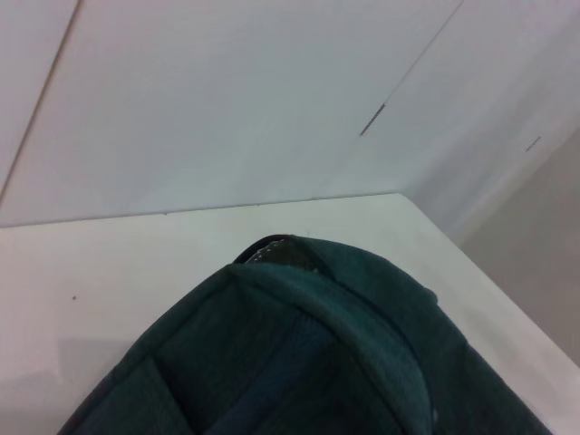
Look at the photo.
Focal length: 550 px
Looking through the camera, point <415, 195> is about 37 inches away.
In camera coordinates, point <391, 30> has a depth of 19 inches.
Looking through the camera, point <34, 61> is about 12 inches away.
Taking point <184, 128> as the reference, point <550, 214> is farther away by 41 inches.
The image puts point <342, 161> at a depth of 26 inches.
